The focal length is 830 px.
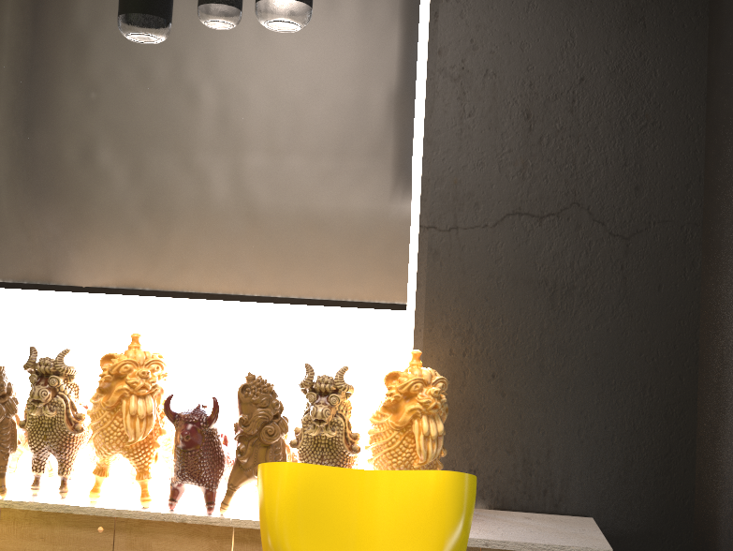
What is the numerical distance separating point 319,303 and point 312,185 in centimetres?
53

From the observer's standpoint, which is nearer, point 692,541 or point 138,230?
point 692,541

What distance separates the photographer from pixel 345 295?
3.71 meters

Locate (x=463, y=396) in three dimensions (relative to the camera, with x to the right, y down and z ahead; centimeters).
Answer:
(40, 50, 344)

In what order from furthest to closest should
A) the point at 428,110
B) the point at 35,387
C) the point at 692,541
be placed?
the point at 428,110, the point at 692,541, the point at 35,387

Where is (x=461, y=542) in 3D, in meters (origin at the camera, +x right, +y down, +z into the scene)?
(0.27, 0.75, 2.39)

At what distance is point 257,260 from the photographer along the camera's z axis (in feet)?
12.3

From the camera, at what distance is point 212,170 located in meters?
3.77

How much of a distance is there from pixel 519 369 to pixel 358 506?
3.98 ft

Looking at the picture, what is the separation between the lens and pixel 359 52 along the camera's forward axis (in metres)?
3.72

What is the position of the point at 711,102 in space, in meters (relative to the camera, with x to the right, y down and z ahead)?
(1.38, -0.69, 3.30)

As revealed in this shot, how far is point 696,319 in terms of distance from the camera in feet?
11.0

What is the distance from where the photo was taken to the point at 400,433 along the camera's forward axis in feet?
9.82

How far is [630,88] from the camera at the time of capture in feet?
11.1

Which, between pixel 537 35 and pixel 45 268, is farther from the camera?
pixel 45 268

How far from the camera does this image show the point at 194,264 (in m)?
3.78

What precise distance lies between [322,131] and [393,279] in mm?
744

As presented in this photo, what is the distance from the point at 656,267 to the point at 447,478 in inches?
58.6

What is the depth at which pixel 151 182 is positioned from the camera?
12.4ft

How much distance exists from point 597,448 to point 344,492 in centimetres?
138

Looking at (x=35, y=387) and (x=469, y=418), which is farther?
(x=469, y=418)

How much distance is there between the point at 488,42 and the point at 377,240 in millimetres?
976

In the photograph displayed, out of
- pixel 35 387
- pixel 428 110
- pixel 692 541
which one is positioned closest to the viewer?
pixel 35 387
